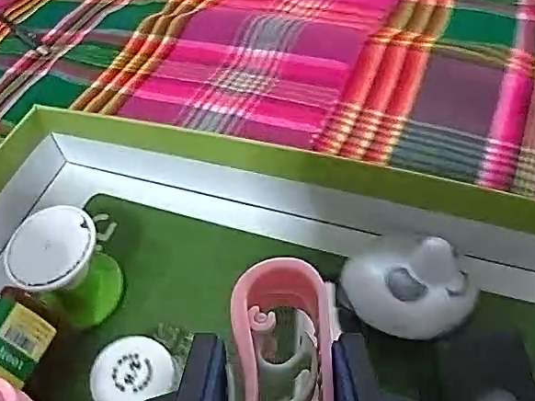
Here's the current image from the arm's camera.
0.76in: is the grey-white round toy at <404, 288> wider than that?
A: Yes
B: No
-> A
